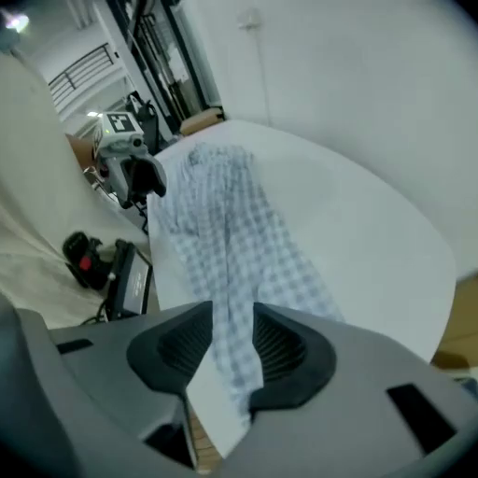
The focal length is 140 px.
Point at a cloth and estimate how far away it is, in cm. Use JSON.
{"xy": [238, 253], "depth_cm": 24.9}
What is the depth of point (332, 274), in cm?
19.1
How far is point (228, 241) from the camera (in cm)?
26.6
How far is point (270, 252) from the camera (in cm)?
23.7
